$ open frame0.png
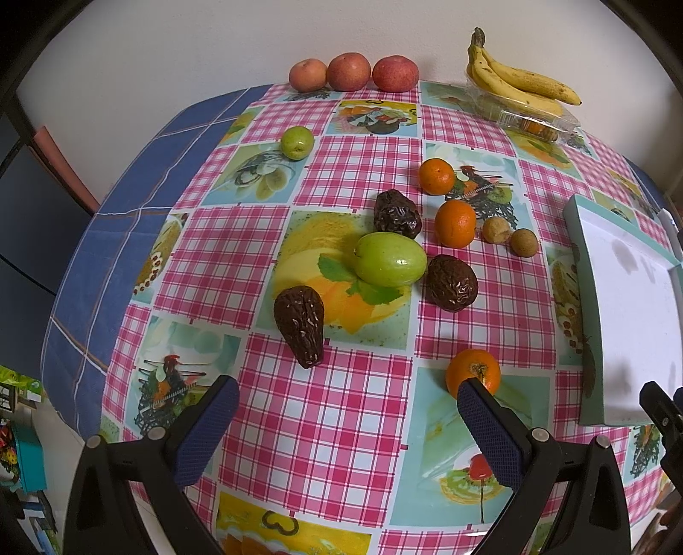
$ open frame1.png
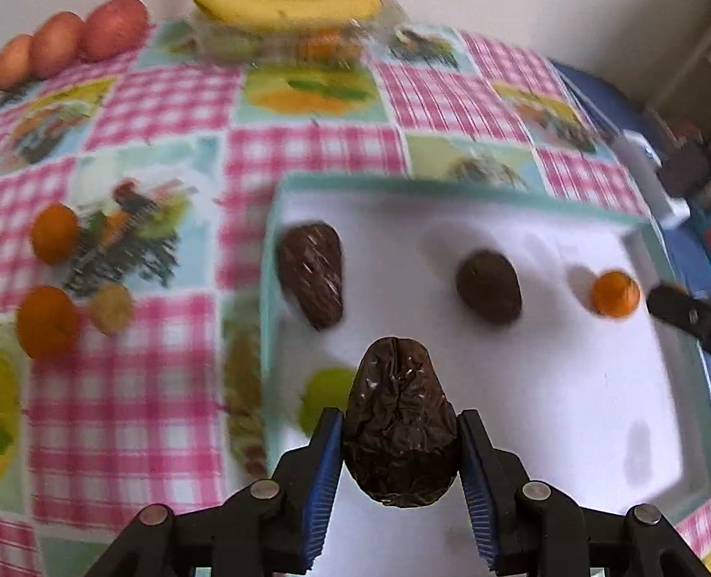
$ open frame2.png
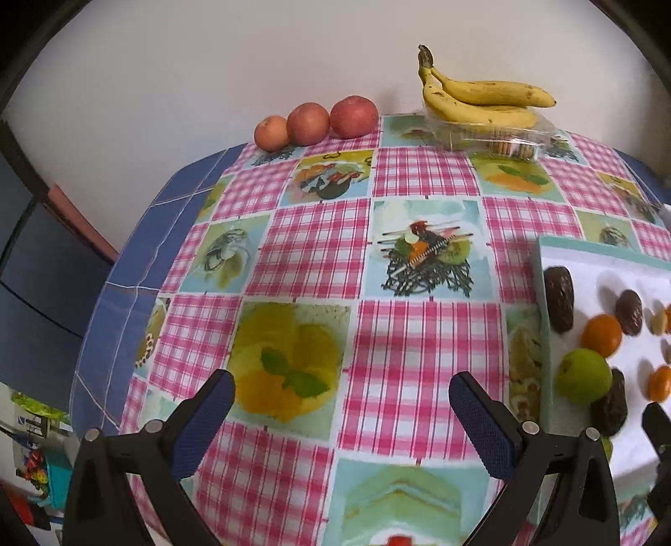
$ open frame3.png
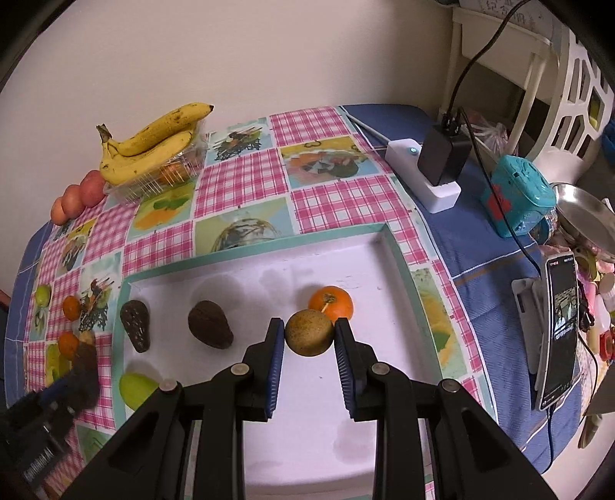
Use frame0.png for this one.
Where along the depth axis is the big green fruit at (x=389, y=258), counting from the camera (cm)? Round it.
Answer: 17 cm.
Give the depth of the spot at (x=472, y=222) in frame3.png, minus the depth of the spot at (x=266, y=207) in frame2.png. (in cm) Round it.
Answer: -9 cm.
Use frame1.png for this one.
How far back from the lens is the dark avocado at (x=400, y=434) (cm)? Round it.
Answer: 10 cm.
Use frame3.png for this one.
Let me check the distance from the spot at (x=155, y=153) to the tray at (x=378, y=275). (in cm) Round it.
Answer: 35 cm.
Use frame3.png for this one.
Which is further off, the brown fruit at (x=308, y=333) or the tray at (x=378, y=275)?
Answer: The tray.
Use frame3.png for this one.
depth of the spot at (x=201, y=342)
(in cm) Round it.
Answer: 20 cm.
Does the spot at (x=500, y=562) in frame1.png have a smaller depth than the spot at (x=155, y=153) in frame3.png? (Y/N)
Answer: Y.
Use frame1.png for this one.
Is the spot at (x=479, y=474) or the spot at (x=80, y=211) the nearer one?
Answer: The spot at (x=479, y=474).
